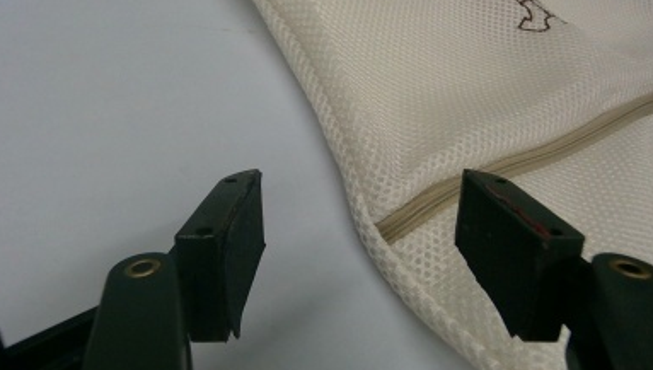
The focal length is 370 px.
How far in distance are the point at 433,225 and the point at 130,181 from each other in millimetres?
132

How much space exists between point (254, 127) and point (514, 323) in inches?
5.52

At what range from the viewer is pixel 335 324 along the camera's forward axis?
143 mm

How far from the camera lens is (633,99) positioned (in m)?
0.251

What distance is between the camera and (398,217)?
0.165 m

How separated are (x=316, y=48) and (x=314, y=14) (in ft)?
0.064

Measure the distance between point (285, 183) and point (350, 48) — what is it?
92 mm

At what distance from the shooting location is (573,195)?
0.202 metres

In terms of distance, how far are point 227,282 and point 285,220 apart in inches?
3.58

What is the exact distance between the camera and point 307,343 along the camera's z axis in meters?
0.137

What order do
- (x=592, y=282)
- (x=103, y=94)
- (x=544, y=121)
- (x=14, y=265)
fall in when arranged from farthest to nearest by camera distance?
(x=544, y=121)
(x=103, y=94)
(x=14, y=265)
(x=592, y=282)

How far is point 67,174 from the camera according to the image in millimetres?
146

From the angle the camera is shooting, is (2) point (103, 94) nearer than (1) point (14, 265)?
No

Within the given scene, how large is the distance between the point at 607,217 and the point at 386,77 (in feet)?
0.463

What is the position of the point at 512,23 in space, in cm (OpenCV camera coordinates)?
(13.0, -11.3, 25.5)

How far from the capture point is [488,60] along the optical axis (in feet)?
0.780

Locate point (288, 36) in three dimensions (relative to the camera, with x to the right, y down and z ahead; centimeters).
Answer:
(-2.0, -8.0, 19.6)

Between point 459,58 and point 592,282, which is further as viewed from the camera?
point 459,58

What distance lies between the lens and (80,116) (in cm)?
16.0

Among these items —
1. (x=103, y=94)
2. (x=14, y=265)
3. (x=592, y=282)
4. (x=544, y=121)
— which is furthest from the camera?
(x=544, y=121)

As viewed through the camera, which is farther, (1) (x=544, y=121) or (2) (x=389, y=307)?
(1) (x=544, y=121)

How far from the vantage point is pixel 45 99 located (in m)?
0.160

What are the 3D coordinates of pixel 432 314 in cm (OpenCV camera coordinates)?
(4.1, 5.1, 14.5)
